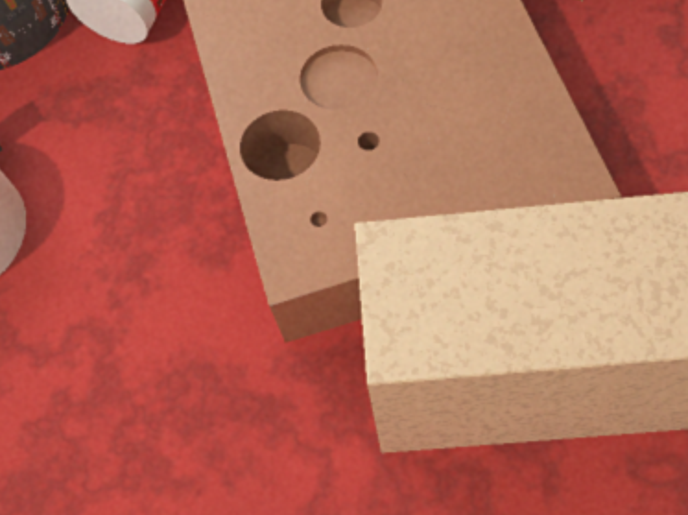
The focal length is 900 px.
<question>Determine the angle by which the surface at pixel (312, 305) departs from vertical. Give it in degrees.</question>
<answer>0 deg.</answer>
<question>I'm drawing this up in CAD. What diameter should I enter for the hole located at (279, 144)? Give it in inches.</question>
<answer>1.8 inches.</answer>
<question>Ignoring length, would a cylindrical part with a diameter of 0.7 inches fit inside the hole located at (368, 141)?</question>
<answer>Nope.</answer>
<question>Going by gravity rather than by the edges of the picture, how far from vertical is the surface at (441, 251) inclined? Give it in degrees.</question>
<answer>90 deg.</answer>
